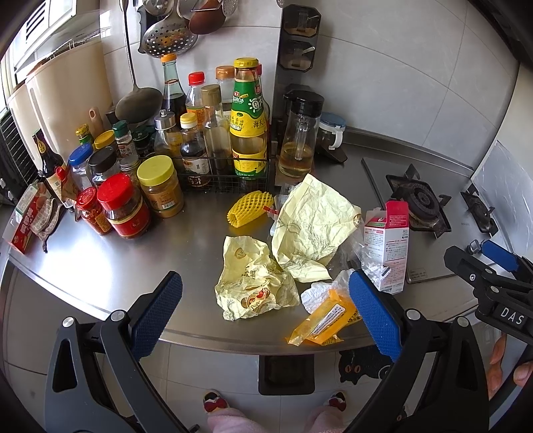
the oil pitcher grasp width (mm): 64
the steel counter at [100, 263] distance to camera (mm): 300
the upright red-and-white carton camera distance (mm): 261
